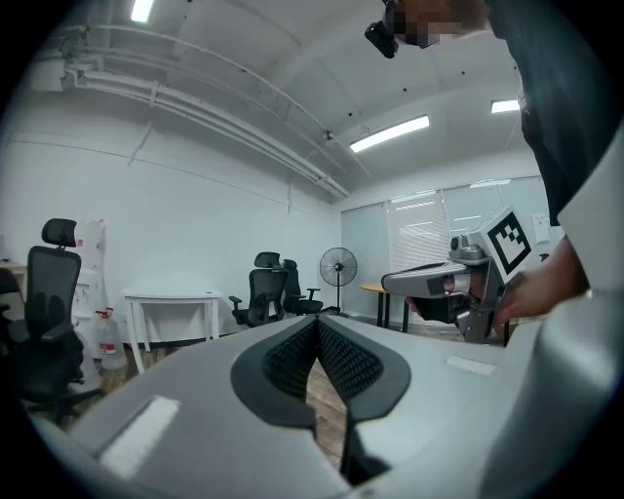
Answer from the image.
Question: need distance the point at (258, 217) to the point at (192, 292)
In m, please. Answer in JSON.
Answer: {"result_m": 1.36}

Question: What's the z-distance of the point at (192, 292) from the camera? In m, please. Answer in JSON.
Answer: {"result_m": 1.06}

Question: How far does the camera sit from the point at (243, 154)? In m, please. Answer in JSON.
Answer: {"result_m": 1.93}

